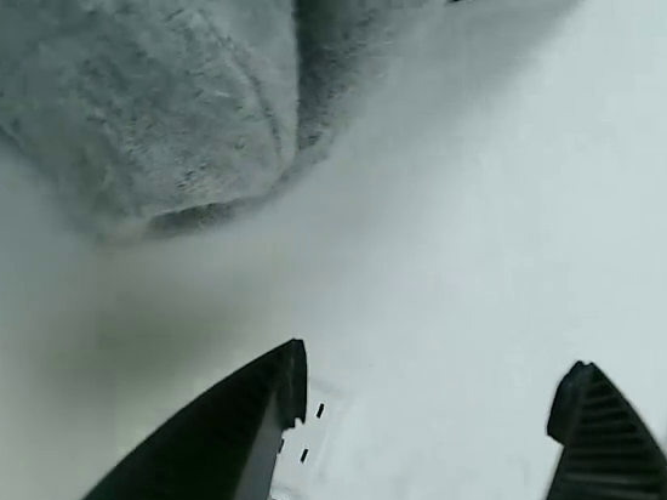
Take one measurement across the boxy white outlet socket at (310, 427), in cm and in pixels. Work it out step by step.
True size ≈ 6.2 cm
Endpoints: (280, 499), (328, 387)
Size in pixels = √((328 - 280)² + (499 - 387)²) = 122 px
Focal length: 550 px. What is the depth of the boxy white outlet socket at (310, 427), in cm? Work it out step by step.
Depth = focal length × true size / size in pixels = 550 × 6.2 / 122 = 28.0 cm
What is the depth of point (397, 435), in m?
0.279
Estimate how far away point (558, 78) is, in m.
0.304
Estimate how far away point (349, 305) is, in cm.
30.0
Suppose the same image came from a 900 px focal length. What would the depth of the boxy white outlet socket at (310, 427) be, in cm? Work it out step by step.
Depth = focal length × true size / size in pixels = 900 × 6.2 / 122 = 45.7 cm
